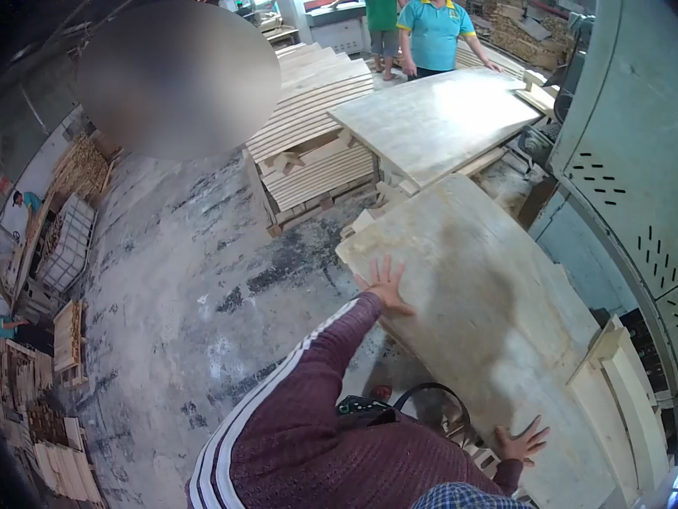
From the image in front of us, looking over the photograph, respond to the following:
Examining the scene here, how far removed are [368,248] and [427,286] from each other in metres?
0.181

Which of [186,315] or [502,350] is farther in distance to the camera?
[186,315]

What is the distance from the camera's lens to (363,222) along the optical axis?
983mm

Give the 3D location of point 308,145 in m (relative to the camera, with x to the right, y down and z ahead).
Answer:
(-0.179, -0.623, 1.399)

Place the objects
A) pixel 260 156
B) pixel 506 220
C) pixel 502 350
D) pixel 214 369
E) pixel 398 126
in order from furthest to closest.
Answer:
pixel 214 369 → pixel 260 156 → pixel 398 126 → pixel 506 220 → pixel 502 350

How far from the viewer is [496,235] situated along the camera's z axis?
0.639m

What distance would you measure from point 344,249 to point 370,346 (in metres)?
0.800

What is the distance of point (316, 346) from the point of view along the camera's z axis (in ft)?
1.097

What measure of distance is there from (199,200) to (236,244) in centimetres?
81.9

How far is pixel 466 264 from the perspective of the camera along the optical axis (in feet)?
2.021

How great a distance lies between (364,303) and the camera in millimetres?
476

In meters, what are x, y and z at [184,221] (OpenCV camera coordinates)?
(-1.412, -0.302, 2.067)

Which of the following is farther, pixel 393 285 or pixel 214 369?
pixel 214 369

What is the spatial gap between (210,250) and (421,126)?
5.445ft

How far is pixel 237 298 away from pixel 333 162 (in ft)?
3.444

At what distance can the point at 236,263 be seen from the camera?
5.682 feet

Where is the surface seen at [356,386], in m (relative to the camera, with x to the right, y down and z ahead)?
(0.083, 0.671, 1.204)

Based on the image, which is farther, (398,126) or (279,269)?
(279,269)

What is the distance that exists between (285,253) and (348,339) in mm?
1370

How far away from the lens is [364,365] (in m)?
1.257

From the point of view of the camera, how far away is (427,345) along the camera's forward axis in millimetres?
544

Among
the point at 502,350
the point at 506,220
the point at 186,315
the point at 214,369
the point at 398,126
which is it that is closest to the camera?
the point at 502,350

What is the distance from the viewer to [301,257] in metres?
1.660
